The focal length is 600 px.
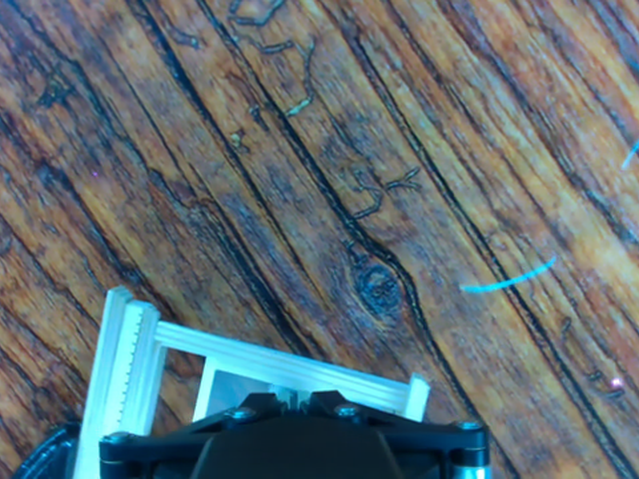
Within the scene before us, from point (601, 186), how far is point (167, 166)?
0.196 metres

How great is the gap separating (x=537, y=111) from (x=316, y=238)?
0.112 metres

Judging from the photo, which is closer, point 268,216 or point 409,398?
point 409,398

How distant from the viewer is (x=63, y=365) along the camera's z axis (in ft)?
0.974

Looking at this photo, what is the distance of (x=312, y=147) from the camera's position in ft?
0.908

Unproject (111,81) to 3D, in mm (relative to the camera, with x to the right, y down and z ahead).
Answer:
(-98, -74, 281)

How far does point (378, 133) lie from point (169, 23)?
10.9cm

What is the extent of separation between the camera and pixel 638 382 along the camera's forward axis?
274 mm

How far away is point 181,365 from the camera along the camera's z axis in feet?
0.957

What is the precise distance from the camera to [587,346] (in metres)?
0.275

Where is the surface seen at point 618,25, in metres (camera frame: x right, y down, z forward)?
(0.127, -0.090, 0.261)

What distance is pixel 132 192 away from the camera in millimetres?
284

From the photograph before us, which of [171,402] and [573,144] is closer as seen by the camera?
[573,144]

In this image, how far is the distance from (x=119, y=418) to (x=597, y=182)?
0.786ft

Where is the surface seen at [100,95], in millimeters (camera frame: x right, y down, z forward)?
(-103, -68, 282)

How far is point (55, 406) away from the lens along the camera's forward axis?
30.0 centimetres

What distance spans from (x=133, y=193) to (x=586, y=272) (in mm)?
211

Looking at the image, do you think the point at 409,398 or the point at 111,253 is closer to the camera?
the point at 409,398

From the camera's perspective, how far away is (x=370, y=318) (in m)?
0.282

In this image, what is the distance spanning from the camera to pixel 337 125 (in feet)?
0.902

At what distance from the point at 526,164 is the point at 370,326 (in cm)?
10.1
